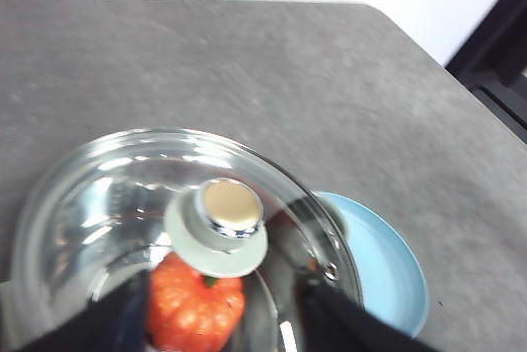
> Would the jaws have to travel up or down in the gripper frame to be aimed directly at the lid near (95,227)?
down
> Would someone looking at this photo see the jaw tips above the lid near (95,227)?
no
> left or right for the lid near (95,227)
left
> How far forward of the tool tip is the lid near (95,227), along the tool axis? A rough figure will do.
8 in
